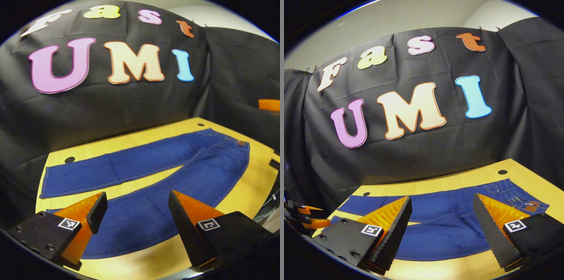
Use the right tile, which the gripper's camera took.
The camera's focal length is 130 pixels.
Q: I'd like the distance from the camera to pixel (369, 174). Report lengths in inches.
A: 30.1 inches from the camera.
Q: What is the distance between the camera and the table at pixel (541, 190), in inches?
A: Somewhere near 11.9 inches.
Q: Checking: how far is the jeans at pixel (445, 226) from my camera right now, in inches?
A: Depth: 12.2 inches.
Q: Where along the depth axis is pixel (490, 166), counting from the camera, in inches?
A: About 27.6 inches.
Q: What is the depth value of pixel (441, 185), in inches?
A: 25.3 inches from the camera.
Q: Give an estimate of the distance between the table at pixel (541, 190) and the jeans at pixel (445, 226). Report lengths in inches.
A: Straight line: 16.7 inches.
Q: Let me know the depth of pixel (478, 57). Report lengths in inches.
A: I'd estimate 27.2 inches.
